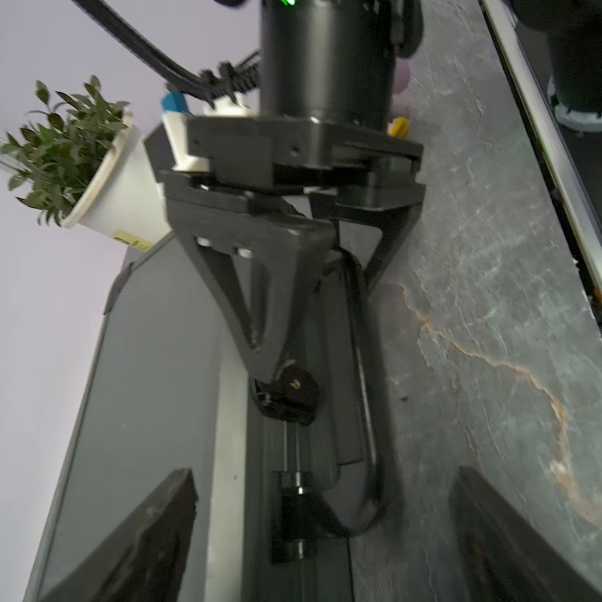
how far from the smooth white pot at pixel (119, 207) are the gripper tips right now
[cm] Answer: 43.2 cm.
